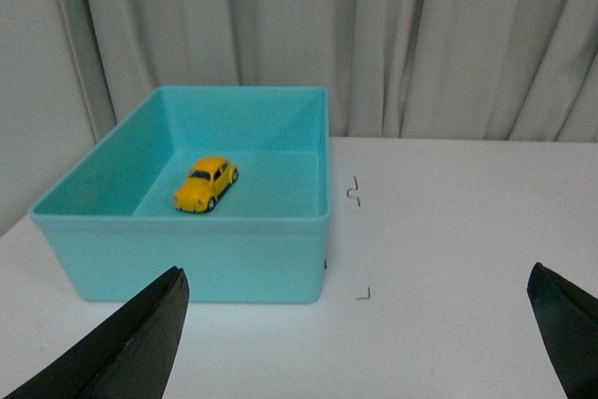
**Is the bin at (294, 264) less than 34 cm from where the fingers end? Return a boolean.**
true

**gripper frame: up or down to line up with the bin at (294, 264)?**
down

